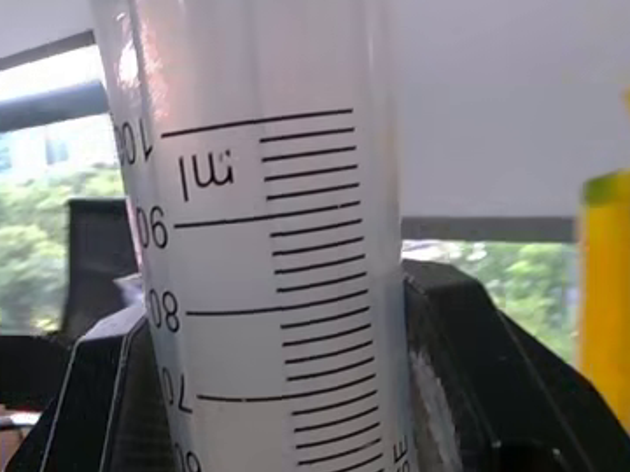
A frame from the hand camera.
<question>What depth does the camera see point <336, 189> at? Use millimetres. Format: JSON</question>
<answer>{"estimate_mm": 75}</answer>
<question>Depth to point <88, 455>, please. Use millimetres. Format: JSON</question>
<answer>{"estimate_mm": 62}</answer>
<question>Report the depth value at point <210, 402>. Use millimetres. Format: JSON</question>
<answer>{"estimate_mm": 77}</answer>
